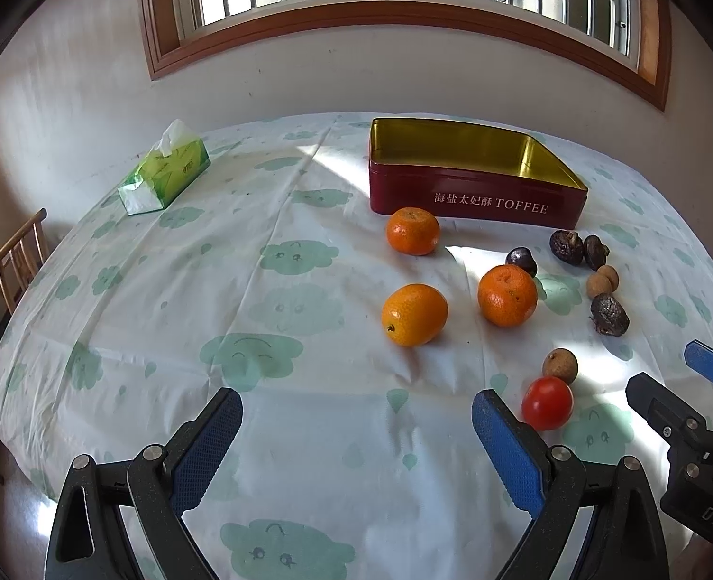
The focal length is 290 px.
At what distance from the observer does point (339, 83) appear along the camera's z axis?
59.3cm

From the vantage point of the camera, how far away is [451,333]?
0.178 metres

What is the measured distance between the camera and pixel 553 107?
20.38 inches

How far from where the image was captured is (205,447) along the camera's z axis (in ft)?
0.231

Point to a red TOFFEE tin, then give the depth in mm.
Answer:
[479, 199], 243 mm

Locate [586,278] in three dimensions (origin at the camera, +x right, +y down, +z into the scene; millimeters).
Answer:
(209, -14, 205)

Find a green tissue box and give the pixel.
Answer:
(164, 174)

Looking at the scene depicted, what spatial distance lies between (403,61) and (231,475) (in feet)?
2.569

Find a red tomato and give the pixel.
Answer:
(547, 403)

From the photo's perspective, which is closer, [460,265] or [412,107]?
[460,265]

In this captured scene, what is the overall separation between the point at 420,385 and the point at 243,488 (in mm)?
115

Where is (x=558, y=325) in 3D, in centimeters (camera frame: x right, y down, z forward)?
(14.9, 2.4, 17.6)

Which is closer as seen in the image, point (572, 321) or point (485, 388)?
point (485, 388)

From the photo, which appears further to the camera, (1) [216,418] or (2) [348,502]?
(2) [348,502]

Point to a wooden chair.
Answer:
(16,257)

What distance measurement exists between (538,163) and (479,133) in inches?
3.71

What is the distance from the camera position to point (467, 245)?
0.773 ft

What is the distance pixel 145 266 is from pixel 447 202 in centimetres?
31.0

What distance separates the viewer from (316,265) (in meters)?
0.228

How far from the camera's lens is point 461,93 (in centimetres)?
56.4

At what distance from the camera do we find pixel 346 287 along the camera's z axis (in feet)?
0.690
